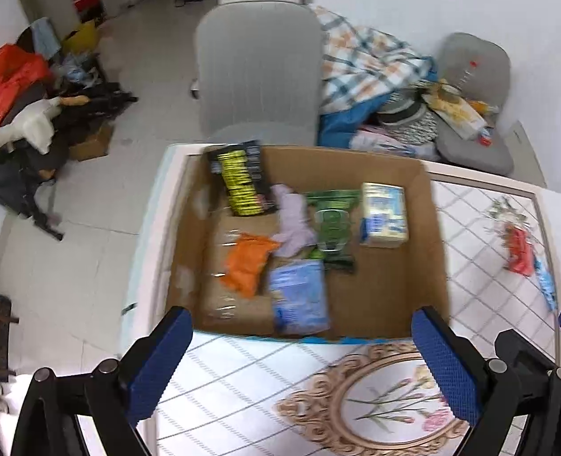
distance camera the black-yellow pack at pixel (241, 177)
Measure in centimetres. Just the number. 38.3
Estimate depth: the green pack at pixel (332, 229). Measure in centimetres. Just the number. 37.5
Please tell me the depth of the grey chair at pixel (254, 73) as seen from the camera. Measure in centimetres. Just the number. 72.2
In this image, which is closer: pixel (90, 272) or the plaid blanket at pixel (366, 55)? plaid blanket at pixel (366, 55)
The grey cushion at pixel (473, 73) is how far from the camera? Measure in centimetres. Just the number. 81.1
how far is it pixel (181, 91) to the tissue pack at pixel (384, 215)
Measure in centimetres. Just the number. 177.0
